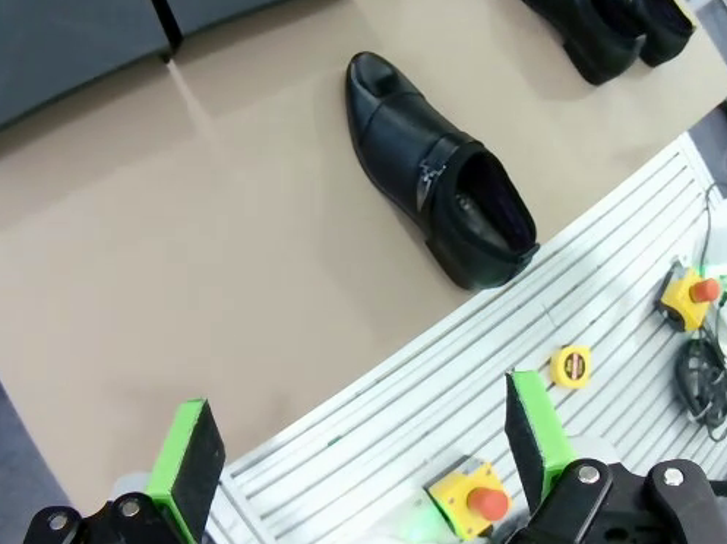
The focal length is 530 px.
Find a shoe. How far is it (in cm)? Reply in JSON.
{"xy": [427, 165], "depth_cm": 47.3}
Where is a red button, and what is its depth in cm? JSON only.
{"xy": [492, 503], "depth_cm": 53.4}
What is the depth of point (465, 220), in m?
0.474
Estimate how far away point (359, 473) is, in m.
0.601
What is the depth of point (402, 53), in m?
0.580
